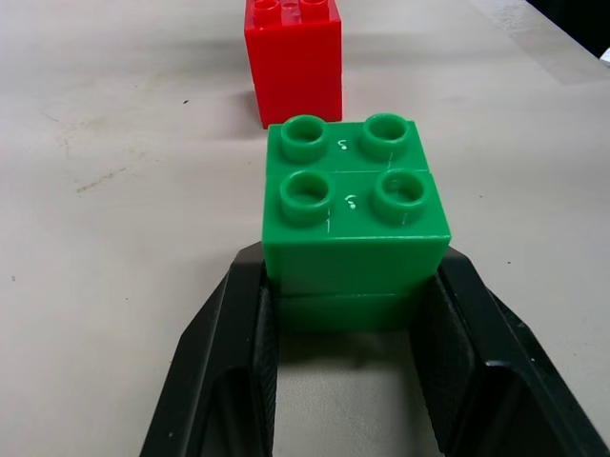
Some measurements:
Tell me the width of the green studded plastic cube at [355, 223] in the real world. 3.4 cm
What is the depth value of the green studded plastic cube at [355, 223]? 6.9 cm
